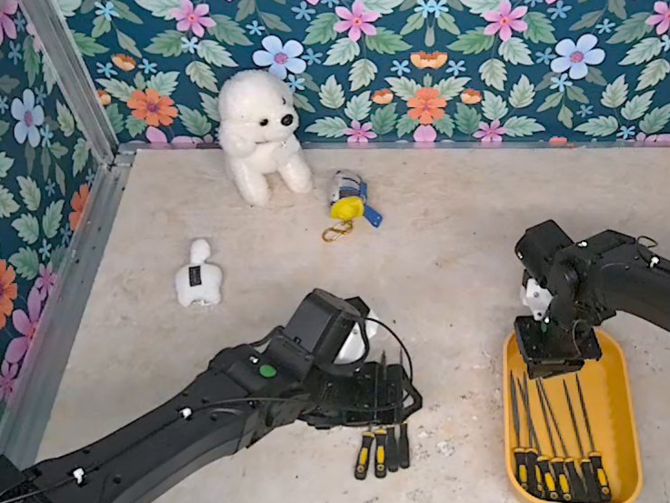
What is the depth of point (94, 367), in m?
0.956
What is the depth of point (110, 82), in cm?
116.2
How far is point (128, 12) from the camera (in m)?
1.051
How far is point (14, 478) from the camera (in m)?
0.442
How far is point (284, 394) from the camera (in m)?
0.605
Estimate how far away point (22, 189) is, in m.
1.025
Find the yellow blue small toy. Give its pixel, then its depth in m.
(346, 196), 1.096 m
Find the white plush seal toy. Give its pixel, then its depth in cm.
(258, 118), 102.8 cm
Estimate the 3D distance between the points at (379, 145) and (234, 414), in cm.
76.7
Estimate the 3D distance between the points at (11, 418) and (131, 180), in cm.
43.2
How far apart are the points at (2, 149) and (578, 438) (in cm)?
90.9
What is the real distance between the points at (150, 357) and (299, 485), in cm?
29.5
